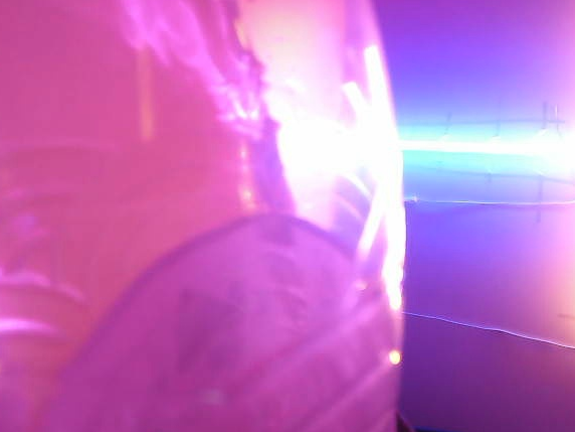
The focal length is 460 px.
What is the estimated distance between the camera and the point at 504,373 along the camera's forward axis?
1.551 metres

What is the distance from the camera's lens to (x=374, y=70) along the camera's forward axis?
1730 millimetres

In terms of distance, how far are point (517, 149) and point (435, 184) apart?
0.945ft

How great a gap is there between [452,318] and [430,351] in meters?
0.145

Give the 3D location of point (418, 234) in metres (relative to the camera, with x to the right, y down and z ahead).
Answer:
(0.483, 0.067, 1.674)

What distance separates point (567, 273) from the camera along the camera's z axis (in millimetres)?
1485

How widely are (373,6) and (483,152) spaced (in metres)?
0.700

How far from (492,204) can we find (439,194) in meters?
0.177

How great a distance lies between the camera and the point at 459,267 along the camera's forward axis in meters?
1.615

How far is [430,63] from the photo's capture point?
5.467 ft

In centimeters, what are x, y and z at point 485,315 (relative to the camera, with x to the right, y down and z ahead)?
(68.5, 34.5, 157.9)

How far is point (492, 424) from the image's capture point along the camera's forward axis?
5.123 feet

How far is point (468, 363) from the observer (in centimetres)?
159.3

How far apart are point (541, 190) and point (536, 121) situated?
0.234m

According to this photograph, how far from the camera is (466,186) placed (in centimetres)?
161.3

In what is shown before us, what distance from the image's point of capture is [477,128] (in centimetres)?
159.8

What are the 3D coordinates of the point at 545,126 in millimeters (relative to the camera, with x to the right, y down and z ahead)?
(860, -299, 1515)

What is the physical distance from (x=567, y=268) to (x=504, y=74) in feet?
2.252
